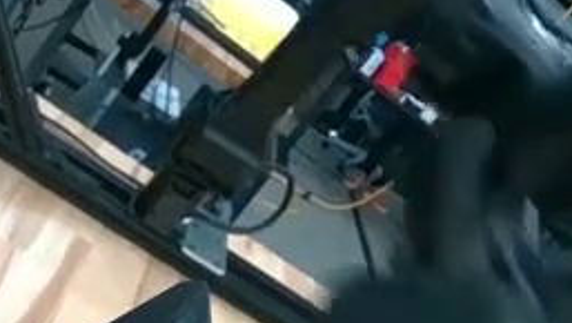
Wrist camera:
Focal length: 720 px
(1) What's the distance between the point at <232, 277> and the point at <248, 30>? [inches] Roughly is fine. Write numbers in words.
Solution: forty-six inches
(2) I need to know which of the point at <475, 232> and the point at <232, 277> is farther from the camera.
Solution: the point at <232, 277>
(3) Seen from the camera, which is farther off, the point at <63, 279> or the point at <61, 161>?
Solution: the point at <61, 161>
